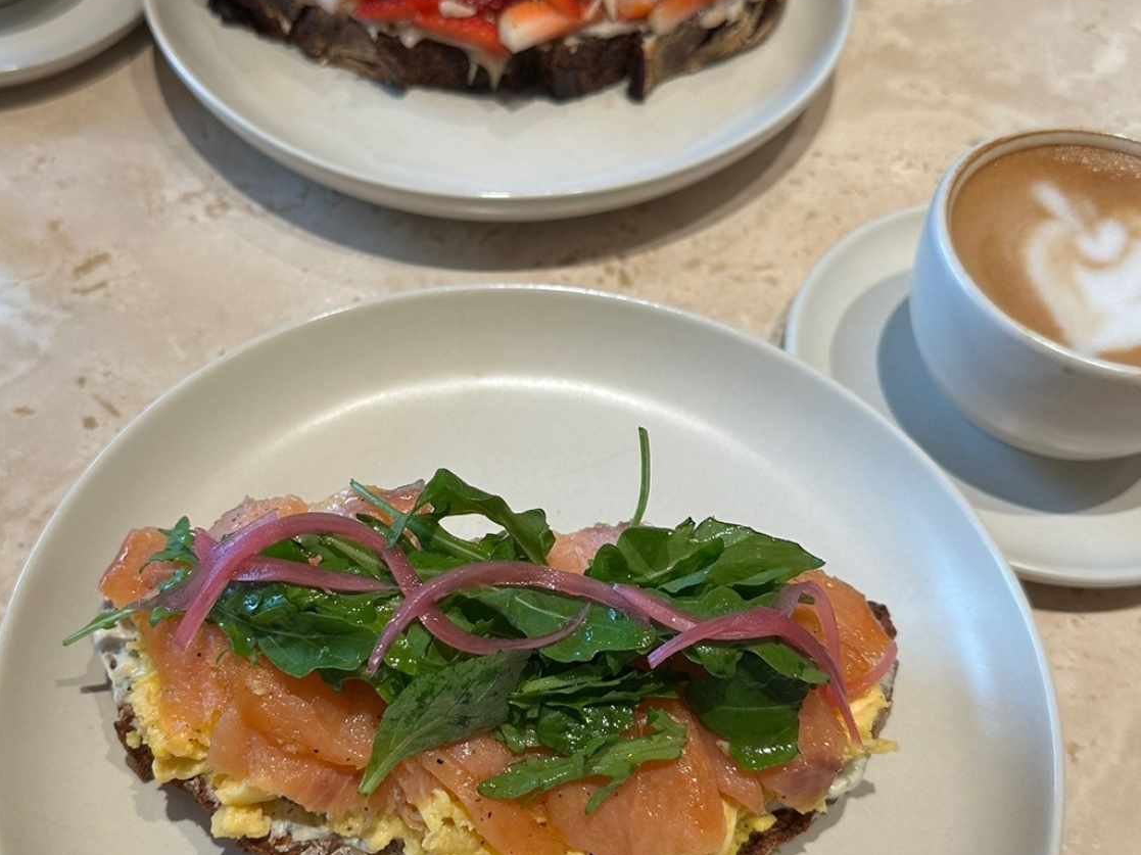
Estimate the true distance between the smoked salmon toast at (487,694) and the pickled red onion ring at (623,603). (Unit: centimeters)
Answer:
approx. 4 cm
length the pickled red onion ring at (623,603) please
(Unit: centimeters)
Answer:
approx. 10 cm
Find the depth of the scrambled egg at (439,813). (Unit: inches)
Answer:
approx. 16 in
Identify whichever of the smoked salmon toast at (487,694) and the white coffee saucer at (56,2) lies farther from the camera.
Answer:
the white coffee saucer
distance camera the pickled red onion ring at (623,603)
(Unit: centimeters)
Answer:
approx. 42 cm
